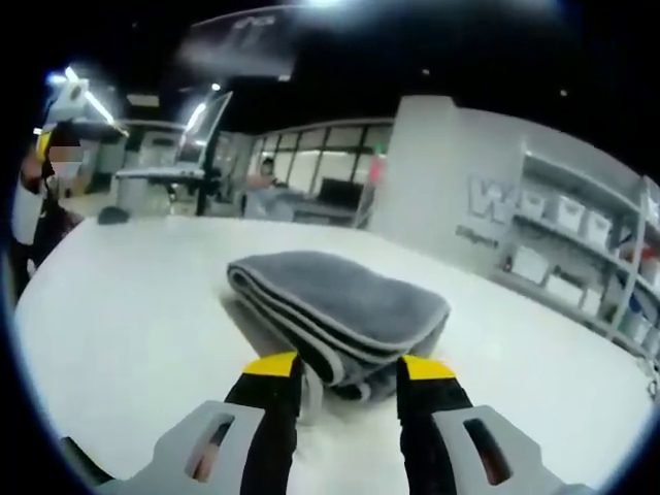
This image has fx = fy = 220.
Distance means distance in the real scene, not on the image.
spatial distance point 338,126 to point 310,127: 0.82 meters
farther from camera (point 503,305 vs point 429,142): point 429,142
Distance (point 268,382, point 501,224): 2.60 meters
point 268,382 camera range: 0.08 meters
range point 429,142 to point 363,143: 1.67 meters
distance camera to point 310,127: 4.40 meters
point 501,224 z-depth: 1.95 meters
